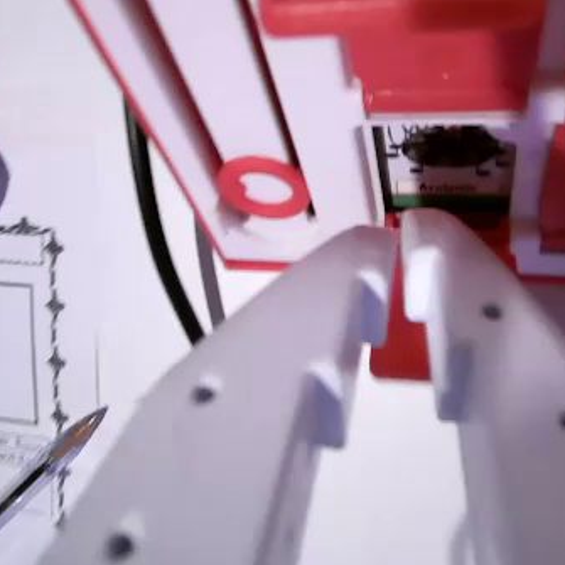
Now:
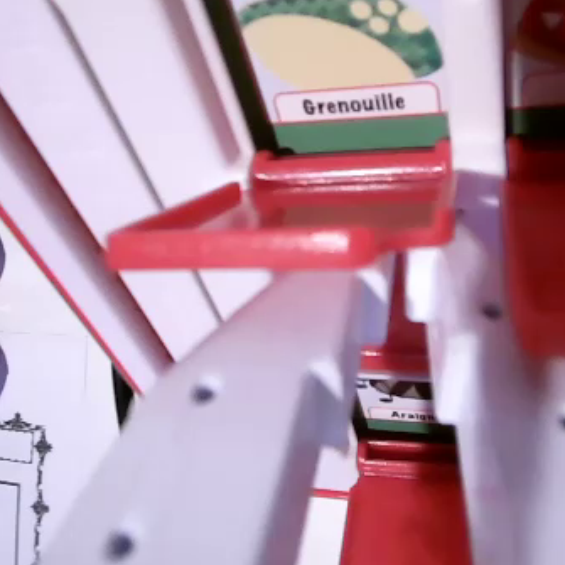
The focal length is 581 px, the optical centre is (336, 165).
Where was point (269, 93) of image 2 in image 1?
out of view
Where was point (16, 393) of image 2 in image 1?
[20, 200]
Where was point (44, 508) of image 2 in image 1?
[60, 306]
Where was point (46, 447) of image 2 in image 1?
[57, 249]
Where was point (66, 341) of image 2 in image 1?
[70, 145]
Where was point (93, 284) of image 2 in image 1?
[122, 18]
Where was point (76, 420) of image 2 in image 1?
[87, 222]
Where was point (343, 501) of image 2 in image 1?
hidden
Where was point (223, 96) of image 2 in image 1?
out of view
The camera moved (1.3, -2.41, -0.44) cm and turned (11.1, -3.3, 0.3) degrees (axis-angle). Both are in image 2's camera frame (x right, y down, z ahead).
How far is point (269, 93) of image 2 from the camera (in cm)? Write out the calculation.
Same point in image 1: out of view, so can't triangulate
Depth by eye ≈ 7.4 cm
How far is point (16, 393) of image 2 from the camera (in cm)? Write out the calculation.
Same point in image 1: (20, 200)
Lens distortion: small
With the camera's turn undone = (20, 200) rotated by (-11.1, 3.3, -0.3) degrees = (54, 315)
Parallax in y = 315 - 393 = -78 px
Pixels from centre = 315 - 165 = 150 px
Depth = (focal length × move down - pixels from centre × move ahead) / parallax = (581 × (-2.41) - 150 × (-0.44)) / (-78) = (-1400.21 - (-66)) / (-78) = -1334.21 / (-78) = 17.1 cm
